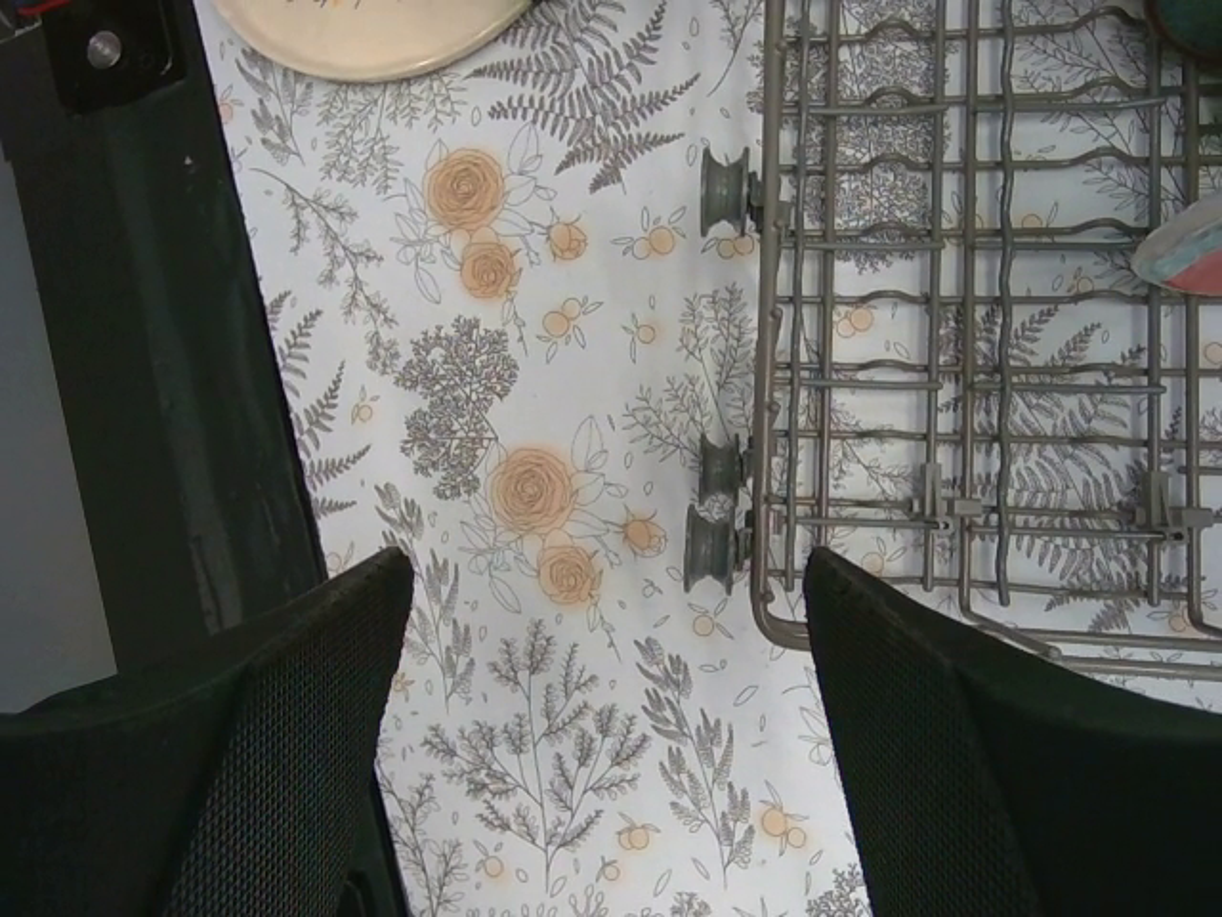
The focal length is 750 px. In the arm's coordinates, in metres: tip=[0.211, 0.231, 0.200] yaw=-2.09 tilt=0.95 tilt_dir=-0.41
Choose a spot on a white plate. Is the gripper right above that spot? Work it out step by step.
White plate: at (333, 39)
Where the gripper would land: (675, 540)
Offset right in the picture ≈ -0.167 m
Offset up in the picture ≈ 0.248 m
Picture right, in the arm's axes = (cos(yaw), sin(yaw)) = (cos(-2.09), sin(-2.09)) = (-0.496, -0.868)
Picture up, in the arm's axes = (-sin(yaw), cos(yaw)) = (0.868, -0.496)
Move = offset right * picture right + offset up * picture up = -0.167 * (-0.496, -0.868) + 0.248 * (0.868, -0.496) = (0.298, 0.022) m
Goal = tip + move = (0.211, 0.231) + (0.298, 0.022) = (0.509, 0.253) m
Distance to move = sqrt(0.298^2 + 0.022^2) = 0.299 m
Lined up (within 0.02 m)? 0.299 >= 0.02, so no
